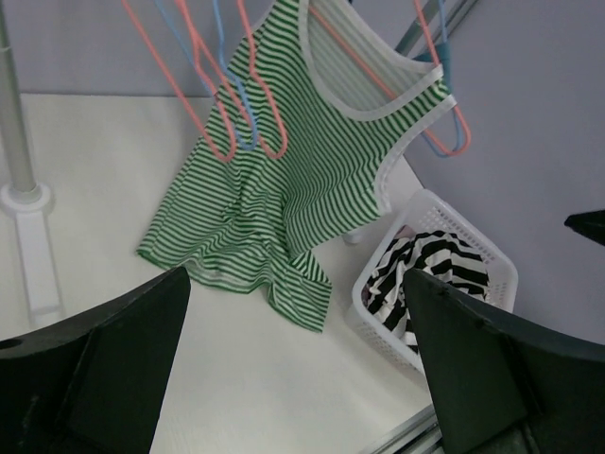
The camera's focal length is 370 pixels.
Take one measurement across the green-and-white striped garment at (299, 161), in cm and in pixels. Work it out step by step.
Physical span ≈ 40.0 cm
Edge pixels: (224, 289), (374, 34)
Span in the image = √((374 - 224)² + (289 - 34)²) = 296 px
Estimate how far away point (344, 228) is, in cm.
52.1
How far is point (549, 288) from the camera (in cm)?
79.1
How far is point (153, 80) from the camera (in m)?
0.68
